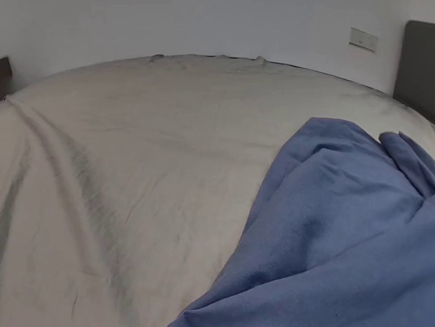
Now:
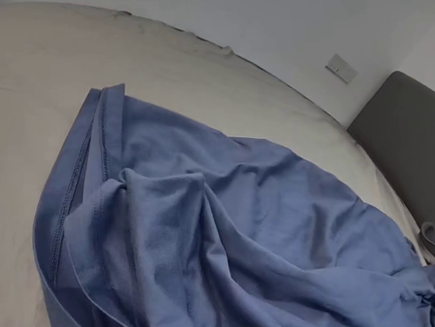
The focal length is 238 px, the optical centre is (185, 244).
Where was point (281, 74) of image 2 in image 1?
[314, 65]
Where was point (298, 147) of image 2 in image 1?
[358, 122]
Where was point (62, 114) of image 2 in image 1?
[173, 137]
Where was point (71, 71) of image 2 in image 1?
[155, 108]
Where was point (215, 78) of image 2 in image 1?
[267, 86]
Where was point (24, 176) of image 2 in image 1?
[171, 178]
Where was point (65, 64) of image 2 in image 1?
[146, 104]
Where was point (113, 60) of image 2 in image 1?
[181, 94]
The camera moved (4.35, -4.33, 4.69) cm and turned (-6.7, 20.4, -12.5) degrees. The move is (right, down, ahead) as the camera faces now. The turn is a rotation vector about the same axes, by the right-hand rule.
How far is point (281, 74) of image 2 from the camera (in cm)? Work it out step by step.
Same point in image 1: (314, 65)
Lens distortion: too large to triangulate
Depth by eye ≈ 92.5 cm
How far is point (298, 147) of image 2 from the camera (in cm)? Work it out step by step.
Same point in image 1: (358, 122)
Lens distortion: too large to triangulate
Depth by eye ≈ 37.5 cm
